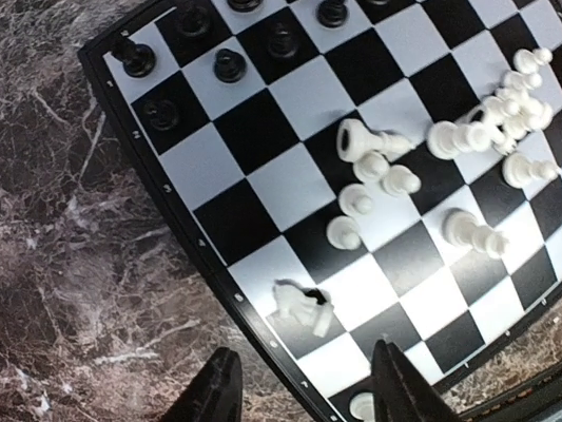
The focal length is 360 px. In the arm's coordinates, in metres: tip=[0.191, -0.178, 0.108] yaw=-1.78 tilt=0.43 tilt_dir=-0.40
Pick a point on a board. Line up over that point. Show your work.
Board: pixel (246, 179)
Going straight down, the gripper lands at: (291, 280)
Error right in the picture ~ -0.021 m
Error up in the picture ~ 0.051 m
Picture right, in the arm's axes = (cos(yaw), sin(yaw)) = (cos(-1.78), sin(-1.78)) = (-0.208, -0.978)
Picture up, in the arm's axes = (-sin(yaw), cos(yaw)) = (0.978, -0.208)
Move = error right * picture right + error up * picture up = -0.021 * (-0.208, -0.978) + 0.051 * (0.978, -0.208) = (0.054, 0.010) m
Target = tip + move = (0.191, -0.178) + (0.054, 0.010) = (0.245, -0.168) m
Distance to move = sqrt(0.054**2 + 0.010**2) = 0.055 m
Lined up before moving (within 0.02 m)? 0.055 >= 0.02, so no
